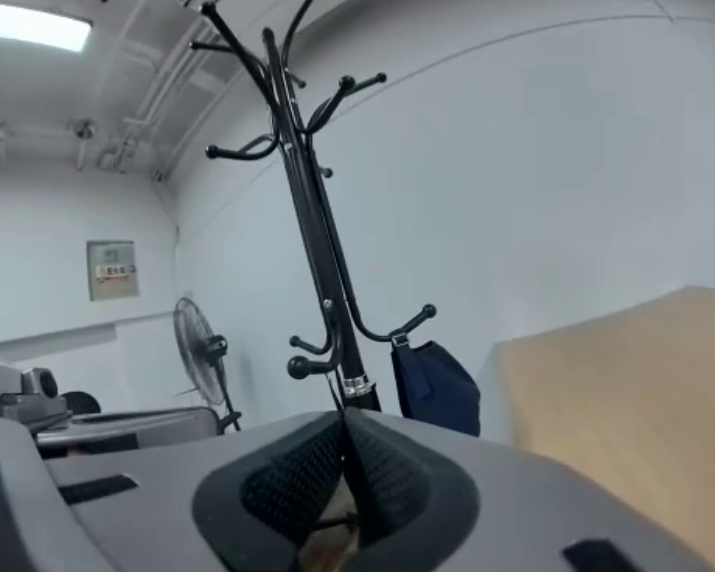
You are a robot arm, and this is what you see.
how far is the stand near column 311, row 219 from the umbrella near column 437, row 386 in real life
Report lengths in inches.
11.8 inches.
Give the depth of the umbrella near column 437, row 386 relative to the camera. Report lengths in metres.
0.304 metres.
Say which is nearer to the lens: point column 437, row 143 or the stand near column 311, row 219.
The stand near column 311, row 219.
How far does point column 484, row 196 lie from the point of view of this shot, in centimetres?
100.7 centimetres.
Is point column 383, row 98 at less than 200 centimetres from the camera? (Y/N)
Y.
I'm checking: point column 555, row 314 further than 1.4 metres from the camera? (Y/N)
N.
